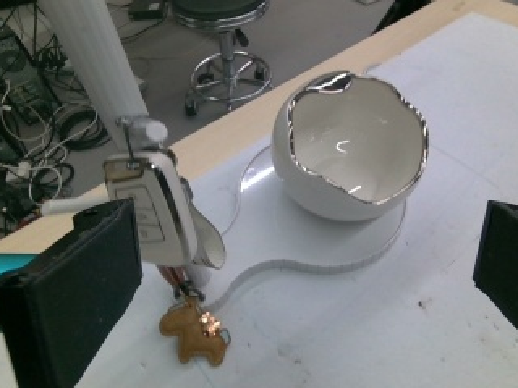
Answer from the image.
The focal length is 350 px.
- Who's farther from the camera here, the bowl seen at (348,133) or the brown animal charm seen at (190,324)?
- the bowl
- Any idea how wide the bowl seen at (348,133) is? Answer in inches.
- ~4.9 inches
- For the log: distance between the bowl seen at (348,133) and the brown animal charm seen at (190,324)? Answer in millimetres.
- ~226 millimetres
